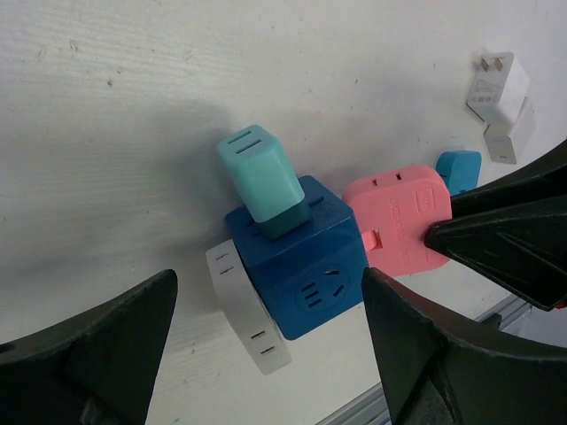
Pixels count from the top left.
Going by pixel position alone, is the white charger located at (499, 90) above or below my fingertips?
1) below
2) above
2)
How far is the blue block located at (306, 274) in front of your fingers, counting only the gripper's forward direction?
0.011 metres
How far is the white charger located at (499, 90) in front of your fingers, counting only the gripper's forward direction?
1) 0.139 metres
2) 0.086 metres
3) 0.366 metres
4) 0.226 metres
4)
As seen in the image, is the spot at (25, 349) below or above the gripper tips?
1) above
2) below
2)
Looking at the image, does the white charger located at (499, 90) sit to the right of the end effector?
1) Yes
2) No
1)
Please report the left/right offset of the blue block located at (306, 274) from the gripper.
right by 0.016 metres
